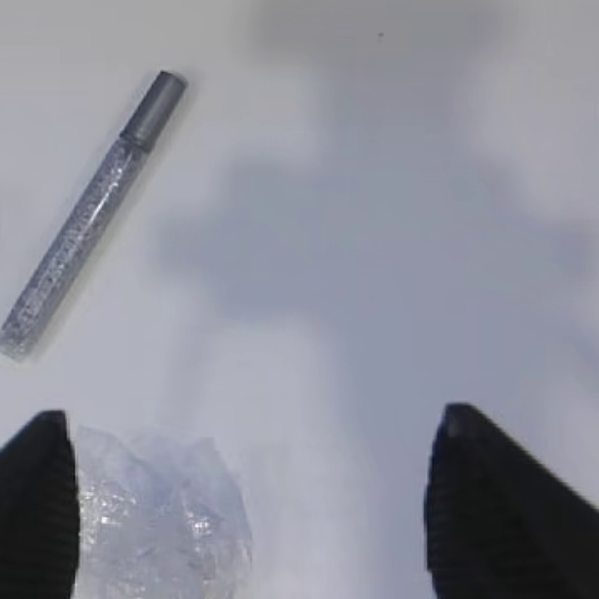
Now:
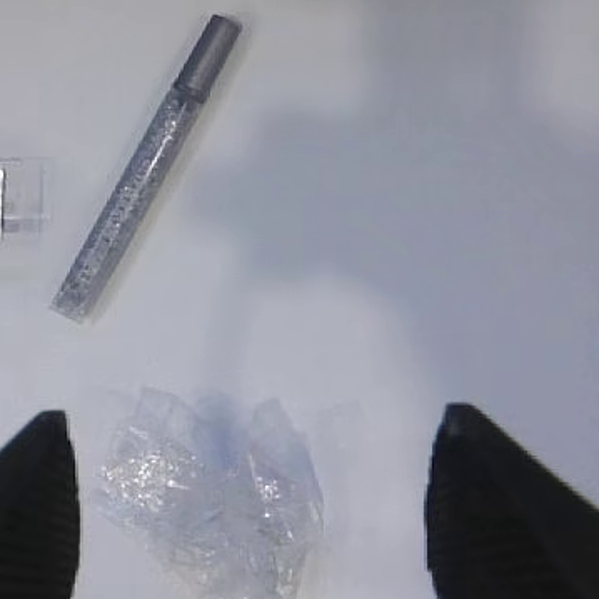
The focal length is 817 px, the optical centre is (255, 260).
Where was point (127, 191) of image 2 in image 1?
[72, 233]
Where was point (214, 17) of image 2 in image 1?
[162, 73]
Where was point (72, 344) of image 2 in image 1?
[11, 382]
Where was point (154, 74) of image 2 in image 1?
[102, 124]
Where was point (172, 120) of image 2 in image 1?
[118, 168]
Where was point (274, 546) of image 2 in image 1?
[204, 581]
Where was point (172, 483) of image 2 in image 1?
[105, 519]
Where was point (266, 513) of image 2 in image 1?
[196, 548]
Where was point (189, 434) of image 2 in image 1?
[123, 472]
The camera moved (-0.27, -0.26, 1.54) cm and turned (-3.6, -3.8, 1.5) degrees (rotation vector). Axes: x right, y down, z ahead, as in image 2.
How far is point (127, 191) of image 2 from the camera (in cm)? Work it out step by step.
Same point in image 1: (72, 233)
Lens distortion: small
Without the rotation = (72, 233) rotated by (3.6, 3.8, -1.5) degrees = (126, 186)
Shift in y = 186 - 191 = -5 px, too small to triangulate
Depth: about 31.3 cm
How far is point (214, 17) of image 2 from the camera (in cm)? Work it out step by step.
Same point in image 1: (162, 73)
Lens distortion: small
Without the rotation = (162, 73) rotated by (3.6, 3.8, -1.5) degrees = (210, 21)
Shift in x = 210 - 214 = -4 px, too small to triangulate
Depth: about 31.1 cm
